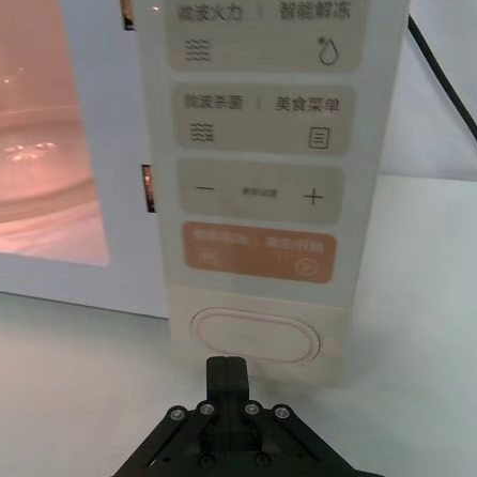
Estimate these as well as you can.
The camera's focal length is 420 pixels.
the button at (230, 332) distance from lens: 0.193 metres
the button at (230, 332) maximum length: 0.058 metres
